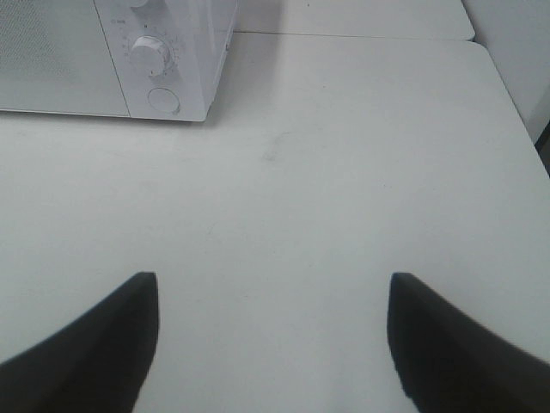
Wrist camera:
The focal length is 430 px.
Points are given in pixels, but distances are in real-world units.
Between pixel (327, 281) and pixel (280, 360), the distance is 8.4 cm.
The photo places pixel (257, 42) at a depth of 67.5 cm.
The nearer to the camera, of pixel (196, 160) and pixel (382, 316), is pixel (382, 316).
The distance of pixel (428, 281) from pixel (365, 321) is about 7.4 cm.
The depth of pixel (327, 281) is 39.6 cm.
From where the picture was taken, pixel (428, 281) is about 39.8 cm away.
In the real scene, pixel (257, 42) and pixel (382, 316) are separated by 47.1 cm, point to point.
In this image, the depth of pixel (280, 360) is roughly 34.9 cm.
